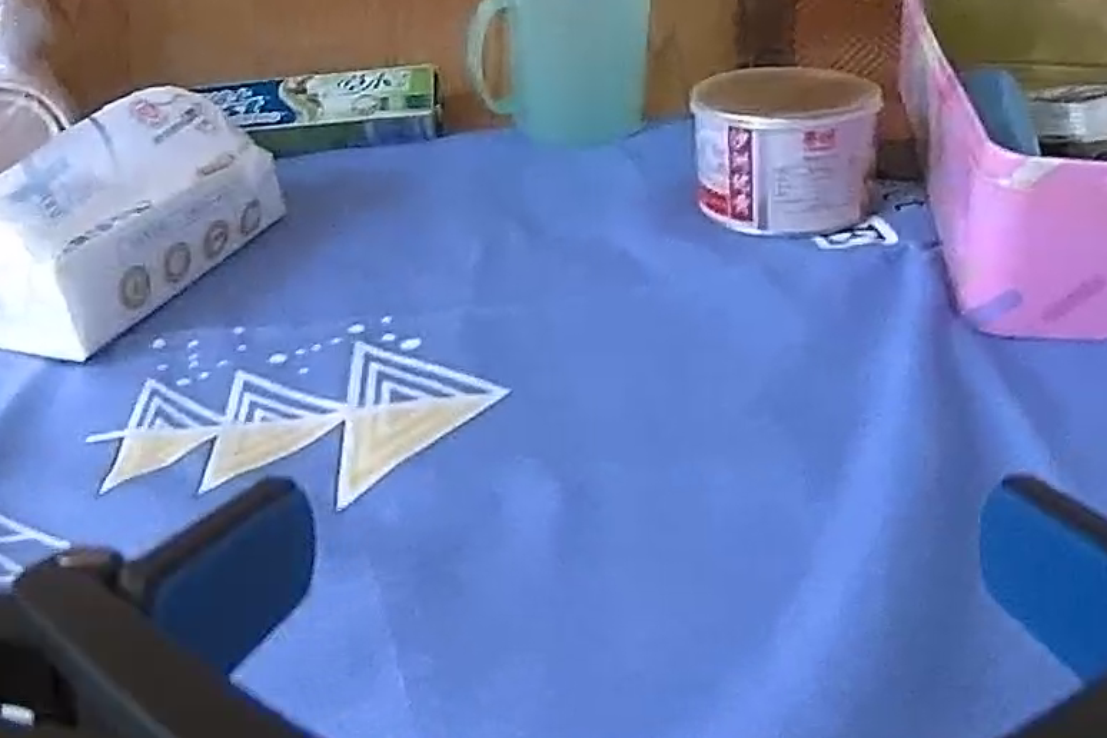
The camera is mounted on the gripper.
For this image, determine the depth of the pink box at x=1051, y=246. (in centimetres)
approximately 36.3 centimetres
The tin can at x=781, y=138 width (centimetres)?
approximately 7.8 centimetres
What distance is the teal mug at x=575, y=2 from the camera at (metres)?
approximately 0.564 metres
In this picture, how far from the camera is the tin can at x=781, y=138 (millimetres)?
approximately 451 millimetres
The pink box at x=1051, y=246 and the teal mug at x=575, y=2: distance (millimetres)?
approximately 303 millimetres
